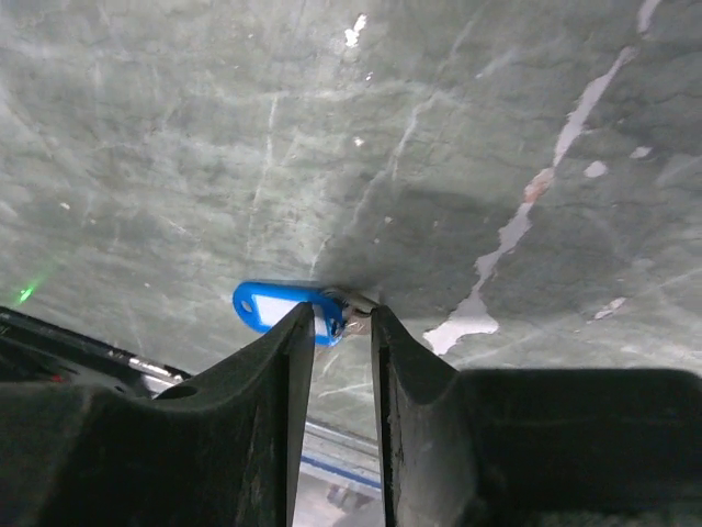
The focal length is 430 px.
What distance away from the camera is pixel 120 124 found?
123 mm

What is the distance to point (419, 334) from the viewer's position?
156 mm

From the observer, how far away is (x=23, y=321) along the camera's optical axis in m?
0.260

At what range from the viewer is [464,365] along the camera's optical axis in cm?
16.3

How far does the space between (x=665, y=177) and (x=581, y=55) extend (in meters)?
0.034

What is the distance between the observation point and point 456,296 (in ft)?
0.448

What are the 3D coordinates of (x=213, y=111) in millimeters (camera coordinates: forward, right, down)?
(111, -38, -39)

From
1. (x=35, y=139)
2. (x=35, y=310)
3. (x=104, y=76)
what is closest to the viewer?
(x=104, y=76)

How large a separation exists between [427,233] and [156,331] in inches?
6.38

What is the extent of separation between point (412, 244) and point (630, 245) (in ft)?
0.180

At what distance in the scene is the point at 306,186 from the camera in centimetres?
12.1

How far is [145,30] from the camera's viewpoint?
0.100m

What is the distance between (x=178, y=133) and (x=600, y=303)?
0.128m

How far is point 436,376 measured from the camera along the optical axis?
8.5 cm

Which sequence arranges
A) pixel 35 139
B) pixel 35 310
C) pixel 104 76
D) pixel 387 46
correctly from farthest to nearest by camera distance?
1. pixel 35 310
2. pixel 35 139
3. pixel 104 76
4. pixel 387 46

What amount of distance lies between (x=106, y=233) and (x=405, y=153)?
126 mm

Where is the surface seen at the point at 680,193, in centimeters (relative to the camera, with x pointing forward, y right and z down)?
(9.3, 7.0, -1.4)

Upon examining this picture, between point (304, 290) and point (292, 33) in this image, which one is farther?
point (304, 290)

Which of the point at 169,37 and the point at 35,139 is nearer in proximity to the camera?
the point at 169,37

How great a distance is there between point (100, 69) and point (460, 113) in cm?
9.3

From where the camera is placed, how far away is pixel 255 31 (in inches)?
3.66

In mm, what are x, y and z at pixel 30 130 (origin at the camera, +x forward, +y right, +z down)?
(136, -105, -41)

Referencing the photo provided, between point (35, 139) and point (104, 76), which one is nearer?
point (104, 76)
